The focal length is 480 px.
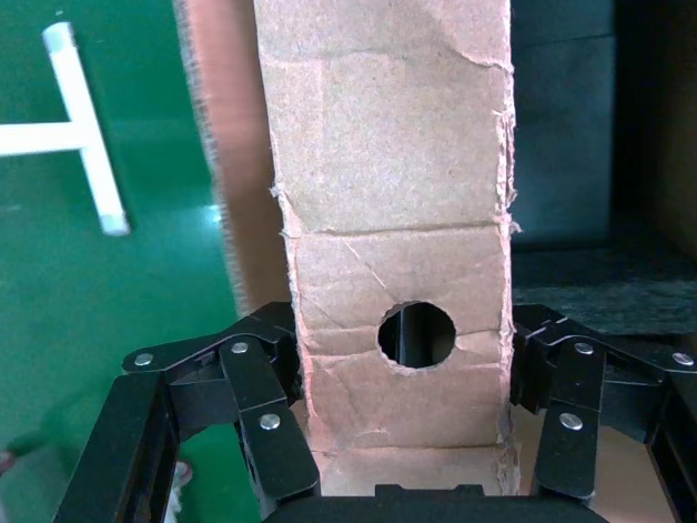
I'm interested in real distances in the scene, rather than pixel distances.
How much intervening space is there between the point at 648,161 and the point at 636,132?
3.9 cm

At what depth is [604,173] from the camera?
16.31 inches

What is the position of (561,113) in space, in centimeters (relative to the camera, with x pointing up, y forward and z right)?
(12.4, 40.1, 17.9)

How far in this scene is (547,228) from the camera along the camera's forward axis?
1.433 ft

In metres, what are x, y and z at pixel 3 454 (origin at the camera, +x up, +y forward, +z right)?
(-0.593, 1.493, -1.056)

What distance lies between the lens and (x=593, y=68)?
38.5 cm

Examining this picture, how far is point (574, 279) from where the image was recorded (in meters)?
0.38

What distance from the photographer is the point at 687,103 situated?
391 mm

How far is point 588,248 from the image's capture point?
43.8 cm

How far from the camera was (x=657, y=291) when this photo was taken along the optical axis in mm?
348

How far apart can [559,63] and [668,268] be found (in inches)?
7.29

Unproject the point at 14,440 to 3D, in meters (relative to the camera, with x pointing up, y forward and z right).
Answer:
(-0.532, 1.446, -0.989)

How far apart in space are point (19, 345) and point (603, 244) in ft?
4.53

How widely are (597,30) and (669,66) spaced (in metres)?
0.10

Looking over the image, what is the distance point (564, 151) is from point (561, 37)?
9.1 cm

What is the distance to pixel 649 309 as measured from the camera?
35.1 cm

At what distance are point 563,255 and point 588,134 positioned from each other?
106 mm

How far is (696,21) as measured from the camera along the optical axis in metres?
0.37
